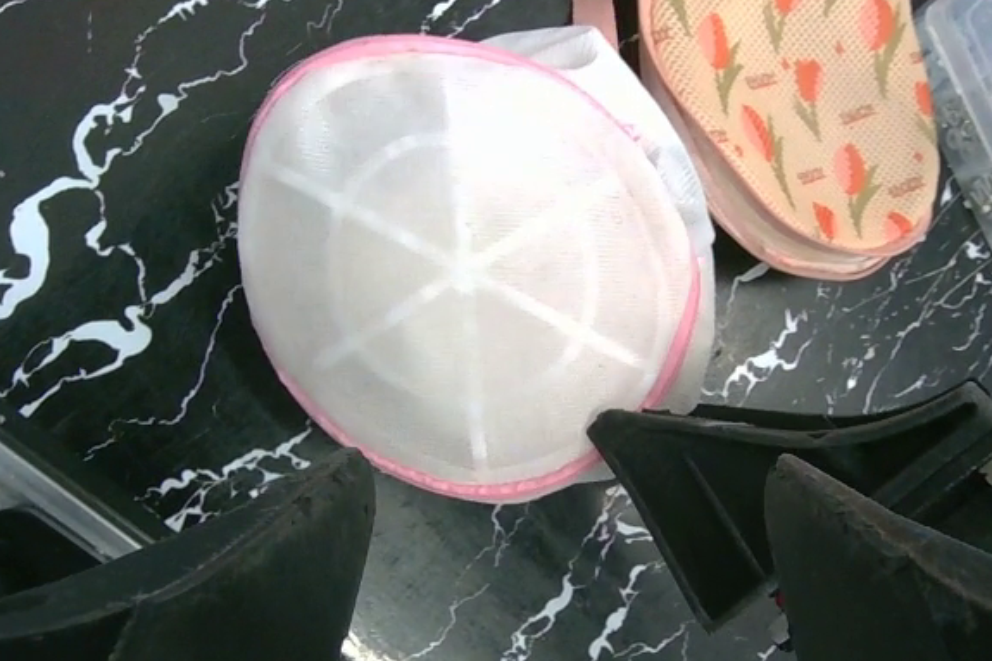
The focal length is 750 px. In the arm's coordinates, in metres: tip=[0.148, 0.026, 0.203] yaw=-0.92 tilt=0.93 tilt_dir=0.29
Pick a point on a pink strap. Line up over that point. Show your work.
Pink strap: at (583, 7)
Where the gripper would land: (425, 424)
Error right in the picture ≈ 0.092 m
Error up in the picture ≈ 0.189 m
Picture right, in the arm's axes = (cos(yaw), sin(yaw)) = (cos(-0.92), sin(-0.92)) = (0.606, -0.796)
Picture up, in the arm's axes = (-sin(yaw), cos(yaw)) = (0.796, 0.606)
Move = error right × picture right + error up × picture up = 0.092 × (0.606, -0.796) + 0.189 × (0.796, 0.606) = (0.206, 0.041) m
New position = tip + move = (0.148, 0.026) + (0.206, 0.041) = (0.354, 0.067) m
Length of the move = √(0.206² + 0.041²) = 0.210 m
Already lined up (within 0.02 m)? 0.210 ≥ 0.02, so no
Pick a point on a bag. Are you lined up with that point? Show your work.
Bag: at (477, 232)
Where the gripper would land: (425, 424)
Error right in the picture ≈ 0.011 m
Error up in the picture ≈ 0.063 m
Picture right, in the arm's axes = (cos(yaw), sin(yaw)) = (cos(-0.92), sin(-0.92)) = (0.606, -0.796)
Picture up, in the arm's axes = (-sin(yaw), cos(yaw)) = (0.796, 0.606)
Move = error right × picture right + error up × picture up = 0.011 × (0.606, -0.796) + 0.063 × (0.796, 0.606) = (0.057, 0.029) m
New position = tip + move = (0.148, 0.026) + (0.057, 0.029) = (0.205, 0.055) m
Length of the move = √(0.057² + 0.029²) = 0.064 m
Lined up (within 0.02 m)? 0.064 ≥ 0.02, so no
